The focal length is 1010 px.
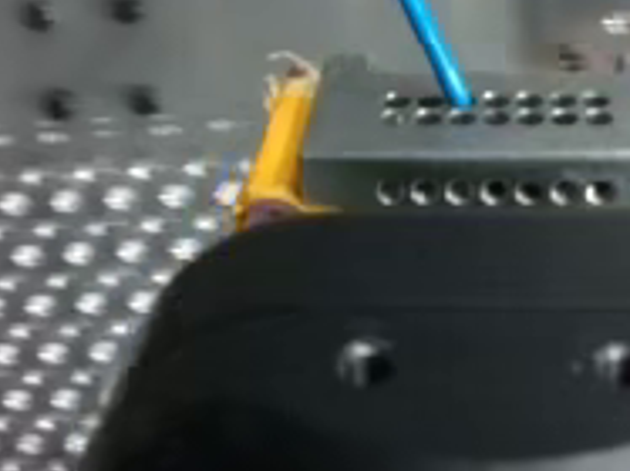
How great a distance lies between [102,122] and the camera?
353 millimetres

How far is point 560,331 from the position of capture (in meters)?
0.09

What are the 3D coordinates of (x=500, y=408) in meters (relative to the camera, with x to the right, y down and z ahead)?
(0.015, 0.014, 0.080)

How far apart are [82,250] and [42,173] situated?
0.101 feet

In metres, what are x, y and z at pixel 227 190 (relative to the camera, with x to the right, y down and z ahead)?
(-0.029, -0.016, 0.351)

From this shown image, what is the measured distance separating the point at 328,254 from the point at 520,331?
2.2 cm

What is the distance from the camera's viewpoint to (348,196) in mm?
138

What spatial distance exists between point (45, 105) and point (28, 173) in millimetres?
27

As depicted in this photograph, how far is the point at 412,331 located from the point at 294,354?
1.0 cm

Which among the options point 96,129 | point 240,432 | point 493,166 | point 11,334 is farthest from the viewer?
point 11,334

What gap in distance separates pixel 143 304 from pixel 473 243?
29.4 centimetres

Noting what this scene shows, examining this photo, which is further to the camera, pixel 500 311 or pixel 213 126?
pixel 213 126

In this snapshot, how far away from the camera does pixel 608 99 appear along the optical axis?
14.0cm

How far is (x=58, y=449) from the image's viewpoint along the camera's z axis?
0.42 meters

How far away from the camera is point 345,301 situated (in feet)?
0.31

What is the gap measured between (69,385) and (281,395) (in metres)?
0.33

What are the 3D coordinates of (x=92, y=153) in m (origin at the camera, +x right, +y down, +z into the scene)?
(-0.075, -0.028, 0.359)

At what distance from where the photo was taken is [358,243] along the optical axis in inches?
3.95

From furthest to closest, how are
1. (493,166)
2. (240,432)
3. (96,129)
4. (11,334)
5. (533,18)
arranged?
(11,334)
(96,129)
(533,18)
(493,166)
(240,432)

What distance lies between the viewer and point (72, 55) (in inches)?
13.61

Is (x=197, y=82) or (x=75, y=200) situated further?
(x=75, y=200)

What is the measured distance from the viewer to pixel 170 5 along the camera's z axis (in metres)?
0.33

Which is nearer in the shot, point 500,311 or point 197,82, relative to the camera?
point 500,311
